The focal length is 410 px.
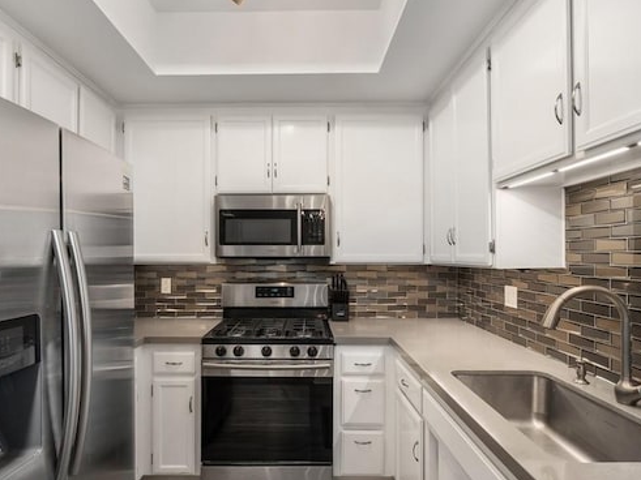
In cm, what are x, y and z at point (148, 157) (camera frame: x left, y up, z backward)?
(112, 54, -265)

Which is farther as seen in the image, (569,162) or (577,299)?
(577,299)

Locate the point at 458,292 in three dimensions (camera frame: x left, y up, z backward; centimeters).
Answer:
(-97, -38, -295)

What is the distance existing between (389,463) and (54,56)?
272 cm

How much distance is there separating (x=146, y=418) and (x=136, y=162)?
5.16 ft

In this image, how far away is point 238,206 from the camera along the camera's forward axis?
2.60 m

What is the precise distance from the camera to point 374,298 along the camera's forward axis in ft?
9.61

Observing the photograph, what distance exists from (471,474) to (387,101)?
2183mm

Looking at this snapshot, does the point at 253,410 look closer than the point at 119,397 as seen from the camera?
No

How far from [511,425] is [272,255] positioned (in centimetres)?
175

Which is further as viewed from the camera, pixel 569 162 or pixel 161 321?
pixel 161 321

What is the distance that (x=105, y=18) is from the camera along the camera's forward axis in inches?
66.6

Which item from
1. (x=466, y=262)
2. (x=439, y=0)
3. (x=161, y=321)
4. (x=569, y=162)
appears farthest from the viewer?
(x=161, y=321)

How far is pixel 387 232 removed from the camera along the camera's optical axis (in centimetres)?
271

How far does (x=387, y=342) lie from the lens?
2338 mm

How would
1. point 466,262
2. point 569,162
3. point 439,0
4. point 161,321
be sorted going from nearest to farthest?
point 569,162 → point 439,0 → point 466,262 → point 161,321

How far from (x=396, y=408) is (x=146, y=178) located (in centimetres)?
207

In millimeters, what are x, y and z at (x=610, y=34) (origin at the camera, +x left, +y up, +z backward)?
(-726, 515, -1085)

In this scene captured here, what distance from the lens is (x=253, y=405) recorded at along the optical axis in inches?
88.1

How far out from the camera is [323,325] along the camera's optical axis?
2.63 m

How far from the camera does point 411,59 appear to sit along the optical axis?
2.12m

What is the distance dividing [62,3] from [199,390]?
193 cm

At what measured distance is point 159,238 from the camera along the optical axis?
2625 millimetres
